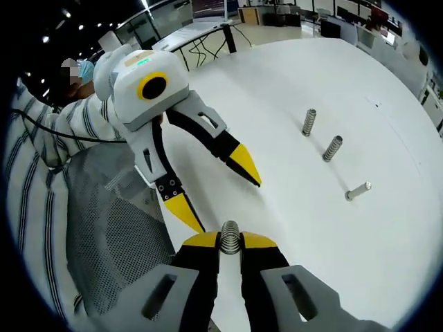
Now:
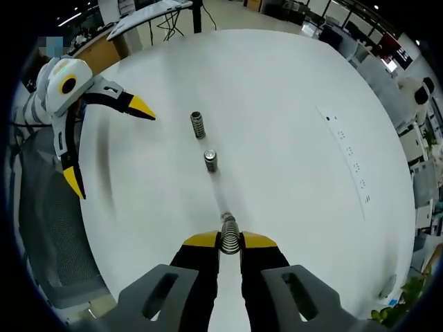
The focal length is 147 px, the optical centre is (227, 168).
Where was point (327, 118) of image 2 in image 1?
[376, 105]
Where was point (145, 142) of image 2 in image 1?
[256, 146]
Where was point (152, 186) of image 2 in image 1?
[280, 185]
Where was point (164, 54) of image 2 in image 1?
[222, 71]
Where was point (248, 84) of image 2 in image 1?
[316, 88]
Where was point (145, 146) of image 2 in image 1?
[257, 150]
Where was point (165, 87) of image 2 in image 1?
[247, 97]
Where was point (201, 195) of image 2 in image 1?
[327, 182]
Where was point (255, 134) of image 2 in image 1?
[342, 126]
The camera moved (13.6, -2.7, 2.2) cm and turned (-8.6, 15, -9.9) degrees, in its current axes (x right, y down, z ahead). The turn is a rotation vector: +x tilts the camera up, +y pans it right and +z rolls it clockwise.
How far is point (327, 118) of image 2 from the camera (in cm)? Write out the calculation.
In image 1: (376, 105)
Lens distortion: too large to triangulate
Depth: about 27.1 cm
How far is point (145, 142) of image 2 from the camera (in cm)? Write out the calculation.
In image 1: (256, 146)
Lens distortion: too large to triangulate
Depth: about 22.3 cm
